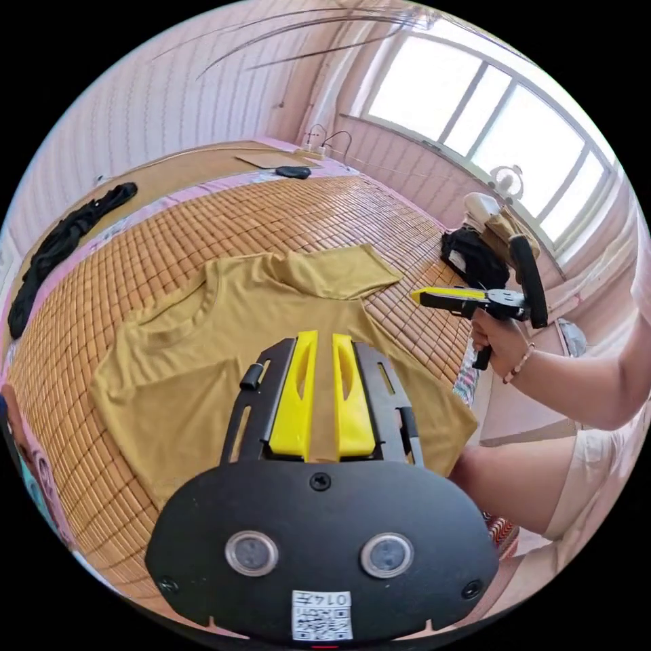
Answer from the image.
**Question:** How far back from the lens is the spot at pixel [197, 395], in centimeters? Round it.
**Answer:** 20 cm

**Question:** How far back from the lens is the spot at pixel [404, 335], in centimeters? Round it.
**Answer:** 34 cm

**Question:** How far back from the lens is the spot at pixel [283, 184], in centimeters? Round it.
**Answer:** 55 cm

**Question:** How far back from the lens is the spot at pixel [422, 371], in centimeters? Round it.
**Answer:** 31 cm

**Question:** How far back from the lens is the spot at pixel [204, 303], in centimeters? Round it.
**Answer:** 26 cm

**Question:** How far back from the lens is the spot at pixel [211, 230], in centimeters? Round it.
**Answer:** 35 cm

